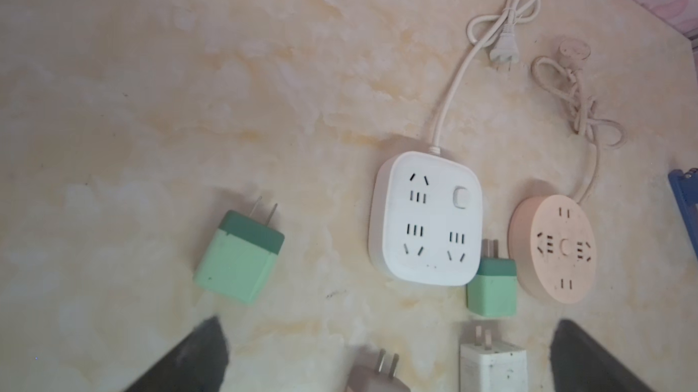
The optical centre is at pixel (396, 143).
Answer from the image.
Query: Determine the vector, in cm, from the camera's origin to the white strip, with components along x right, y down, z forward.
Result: (3.4, 5.3, 27.6)
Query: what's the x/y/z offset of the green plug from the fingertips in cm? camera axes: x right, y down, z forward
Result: (-9.2, 1.5, 11.9)
